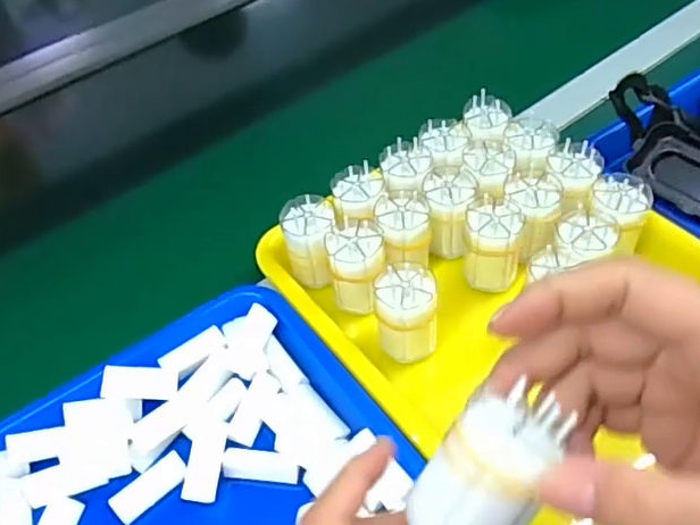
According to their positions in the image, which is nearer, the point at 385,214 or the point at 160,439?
the point at 160,439

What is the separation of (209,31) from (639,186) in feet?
4.58

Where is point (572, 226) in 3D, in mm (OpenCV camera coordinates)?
(145, -23, 413)

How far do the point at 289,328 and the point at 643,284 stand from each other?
26.5 centimetres

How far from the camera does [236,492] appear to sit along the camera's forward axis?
0.39m

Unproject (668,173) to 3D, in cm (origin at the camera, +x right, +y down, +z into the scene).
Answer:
(24.1, -6.7, 47.7)

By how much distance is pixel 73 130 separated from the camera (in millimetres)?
1541

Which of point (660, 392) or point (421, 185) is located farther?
point (421, 185)

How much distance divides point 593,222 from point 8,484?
397 millimetres

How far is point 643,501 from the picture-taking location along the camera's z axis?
0.19 m

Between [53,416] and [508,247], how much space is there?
31.1cm

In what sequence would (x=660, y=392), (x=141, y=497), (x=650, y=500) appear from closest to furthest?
(x=650, y=500), (x=660, y=392), (x=141, y=497)

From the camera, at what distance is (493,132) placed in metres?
0.48

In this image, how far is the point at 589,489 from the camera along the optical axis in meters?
0.20

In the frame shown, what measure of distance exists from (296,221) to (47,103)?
50.19 inches

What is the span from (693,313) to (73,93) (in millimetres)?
1555

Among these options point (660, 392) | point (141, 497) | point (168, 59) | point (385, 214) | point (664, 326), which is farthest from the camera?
point (168, 59)

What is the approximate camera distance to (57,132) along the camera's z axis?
1524mm

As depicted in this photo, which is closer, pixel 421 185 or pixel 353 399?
pixel 353 399

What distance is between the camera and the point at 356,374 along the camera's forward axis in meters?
0.40

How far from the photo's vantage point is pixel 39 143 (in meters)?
1.52

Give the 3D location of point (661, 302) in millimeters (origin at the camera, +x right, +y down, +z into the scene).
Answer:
(106, 14, 214)

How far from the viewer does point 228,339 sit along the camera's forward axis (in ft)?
1.45
